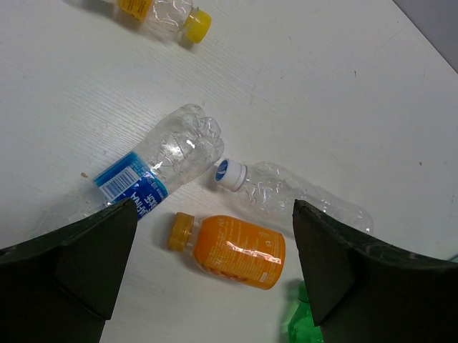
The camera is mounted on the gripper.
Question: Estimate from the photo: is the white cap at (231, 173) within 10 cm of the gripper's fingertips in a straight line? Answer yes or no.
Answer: no

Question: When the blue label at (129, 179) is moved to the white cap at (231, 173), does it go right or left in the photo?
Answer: right

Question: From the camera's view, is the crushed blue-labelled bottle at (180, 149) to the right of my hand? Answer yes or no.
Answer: no

